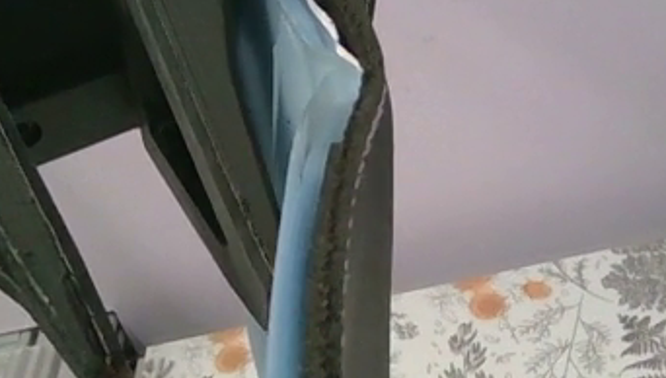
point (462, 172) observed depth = 26 inches.
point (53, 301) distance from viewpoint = 5 inches.
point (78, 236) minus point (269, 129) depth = 22 inches.
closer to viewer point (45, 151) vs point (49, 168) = Point (45, 151).
